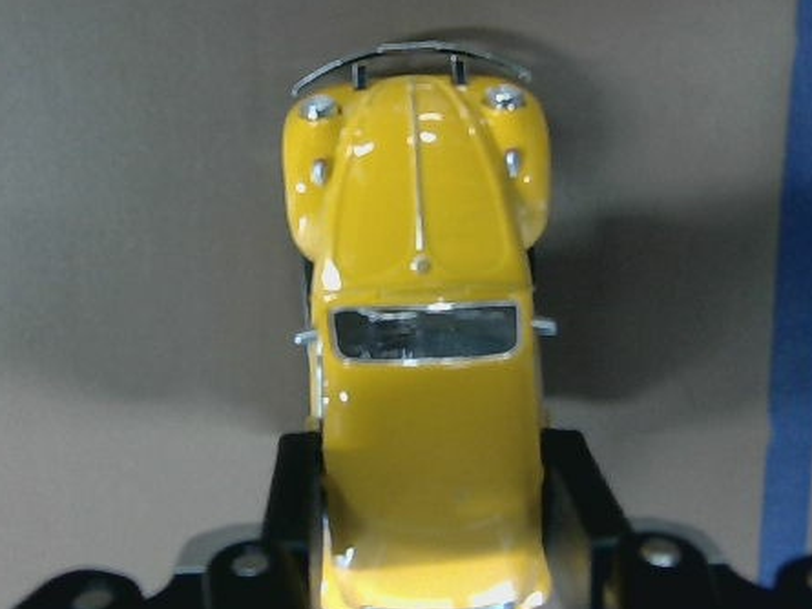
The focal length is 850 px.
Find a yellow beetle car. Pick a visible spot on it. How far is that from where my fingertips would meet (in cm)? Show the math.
Where the fingertips would meet: pixel (428, 488), depth ≈ 16.0 cm
Yellow beetle car: pixel (416, 168), depth ≈ 14.0 cm
Forward = object depth - fingertip depth = 14.0 - 16.0 = -2.0 cm
Right of the fingertips ≈ -0.3 cm
Down from the fingertips ≈ -6.0 cm
Distance = sqrt(forward^2 + right^2 + down^2) = sqrt((-2.0)^2 + (-0.3)^2 + (-6.0)^2) = 6.3 cm
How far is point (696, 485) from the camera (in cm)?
18.0
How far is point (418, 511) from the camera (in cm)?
13.6
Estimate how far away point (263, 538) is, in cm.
11.9
